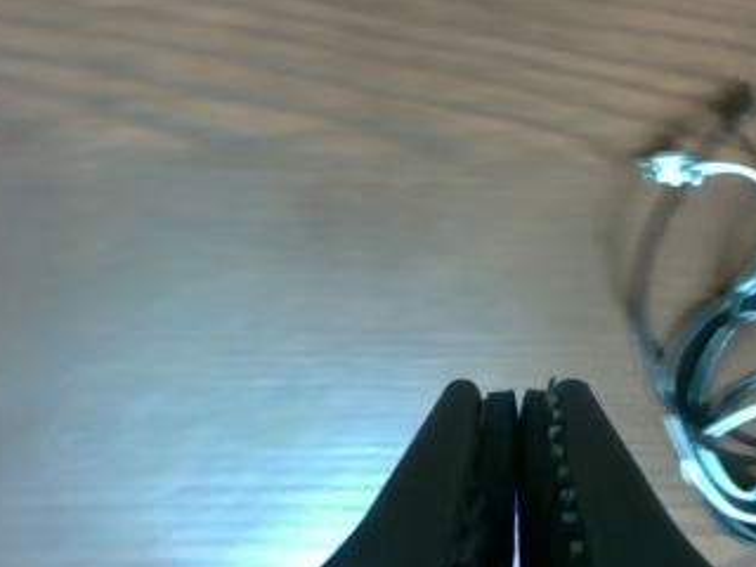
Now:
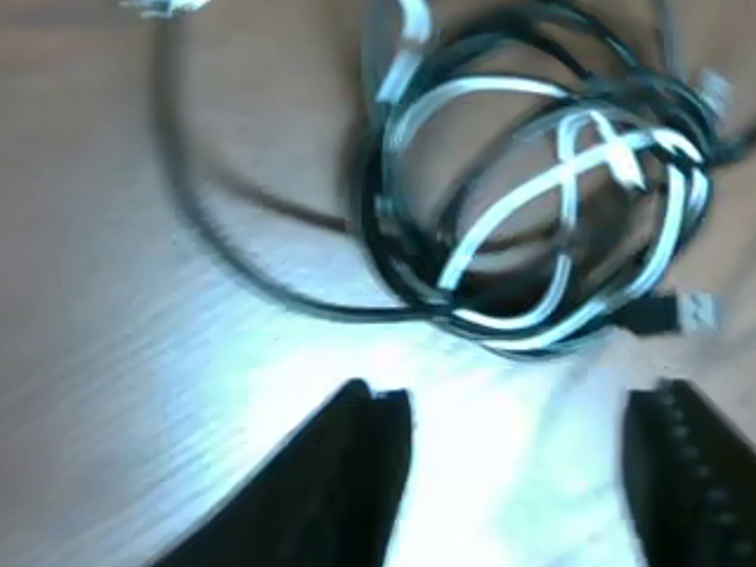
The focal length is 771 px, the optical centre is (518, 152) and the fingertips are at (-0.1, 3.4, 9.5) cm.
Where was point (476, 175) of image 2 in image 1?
[753, 382]
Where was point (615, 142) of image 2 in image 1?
out of view
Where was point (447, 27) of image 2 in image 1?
out of view
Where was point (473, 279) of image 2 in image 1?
[721, 446]
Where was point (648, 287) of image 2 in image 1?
out of view
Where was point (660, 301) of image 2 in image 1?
out of view
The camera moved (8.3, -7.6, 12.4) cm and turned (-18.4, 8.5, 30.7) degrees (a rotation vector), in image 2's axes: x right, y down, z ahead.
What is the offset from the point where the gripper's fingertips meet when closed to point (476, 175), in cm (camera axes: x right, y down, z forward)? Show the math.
Same point in image 1: (753, 382)
Lens distortion: small
With the camera's turn undone = (753, 382) rotated by (18.4, -8.5, -30.7) degrees = (649, 22)
Disparity in x = 649 - 476 = 173 px
Pixels from centre = 649 - 518 = 131 px
Depth = (focal length * move right - pixels from centre * move ahead) / disparity = (771 * 8.3 - 131 * 12.4) / 173 = (6399.3 - 1624.4) / 173 = 4774.9 / 173 = 27.6 cm
Right of the camera = (x - centre x) * depth / focal length = (476 - 518) * 27.6 / 771 = -1.5 cm
Down from the camera = (y - centre y) * depth / focal length = (175 - 152) * 27.6 / 771 = 0.8 cm
Offset = (right, down, depth) - fingertips = (-1.5, 0.8, 27.6) - (-0.1, 3.4, 9.5) = (-1.4, -2.6, 18.1) cm
Between the fingers? no
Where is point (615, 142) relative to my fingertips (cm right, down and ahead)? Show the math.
Same point in image 1: out of view, so can't triangulate
Estimated depth: about 28.7 cm
Right of the camera = (x - centre x) * depth / focal length = (615 - 518) * 28.7 / 771 = 3.6 cm
Down from the camera = (y - centre y) * depth / focal length = (142 - 152) * 28.7 / 771 = -0.4 cm
Offset = (right, down, depth) - fingertips = (3.6, -0.4, 28.7) - (-0.1, 3.4, 9.5) = (3.7, -3.8, 19.2) cm
Between the fingers? no
